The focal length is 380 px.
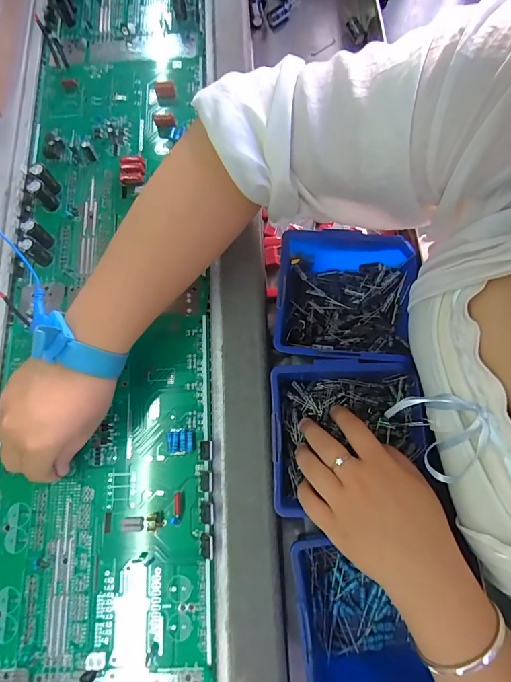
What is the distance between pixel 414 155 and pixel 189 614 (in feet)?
1.14

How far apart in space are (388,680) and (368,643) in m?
0.03

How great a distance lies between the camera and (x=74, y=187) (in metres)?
0.39

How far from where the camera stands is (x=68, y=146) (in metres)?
0.40

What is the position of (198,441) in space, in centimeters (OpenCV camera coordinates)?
(-4.8, 8.4, 32.1)

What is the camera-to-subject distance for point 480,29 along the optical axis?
0.18 m

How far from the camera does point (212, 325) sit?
0.35 meters

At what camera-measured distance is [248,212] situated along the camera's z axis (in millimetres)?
280

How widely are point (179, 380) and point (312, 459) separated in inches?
5.19

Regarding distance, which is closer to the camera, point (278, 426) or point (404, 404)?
point (404, 404)

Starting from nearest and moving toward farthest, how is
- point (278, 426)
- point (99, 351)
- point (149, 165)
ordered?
point (99, 351)
point (278, 426)
point (149, 165)

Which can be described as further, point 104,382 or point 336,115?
point 104,382

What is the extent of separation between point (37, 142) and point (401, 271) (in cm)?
39.8

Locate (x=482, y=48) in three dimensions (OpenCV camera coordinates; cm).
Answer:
(10.8, -13.9, 18.2)

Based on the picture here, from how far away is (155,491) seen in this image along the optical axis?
315 mm

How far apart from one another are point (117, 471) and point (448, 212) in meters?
0.32

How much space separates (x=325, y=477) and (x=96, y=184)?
0.36 meters

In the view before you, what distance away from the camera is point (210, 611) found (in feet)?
0.95

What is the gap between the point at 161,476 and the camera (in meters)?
0.32

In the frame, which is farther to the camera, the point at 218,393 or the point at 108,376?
the point at 218,393

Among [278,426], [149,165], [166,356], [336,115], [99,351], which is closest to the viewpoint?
[336,115]

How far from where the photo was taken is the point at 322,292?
37.7cm

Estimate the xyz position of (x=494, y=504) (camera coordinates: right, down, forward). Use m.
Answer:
(0.152, 0.104, 0.243)
